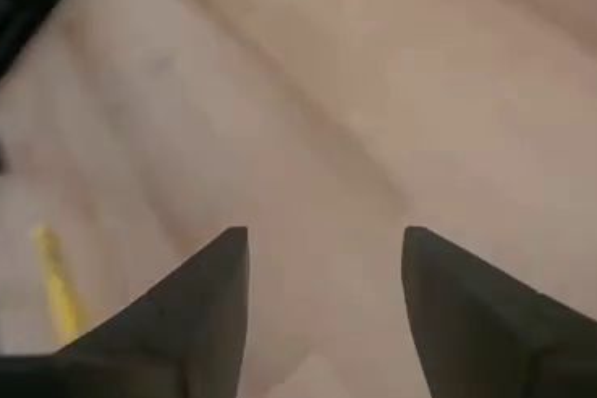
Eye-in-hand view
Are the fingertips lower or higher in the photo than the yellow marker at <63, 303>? higher
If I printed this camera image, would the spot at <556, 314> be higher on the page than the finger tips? no
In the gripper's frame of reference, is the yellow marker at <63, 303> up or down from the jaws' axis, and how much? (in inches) down by 7.4 inches
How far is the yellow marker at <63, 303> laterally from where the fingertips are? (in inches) left by 6.9 inches
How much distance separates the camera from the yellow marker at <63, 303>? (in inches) 15.7 inches
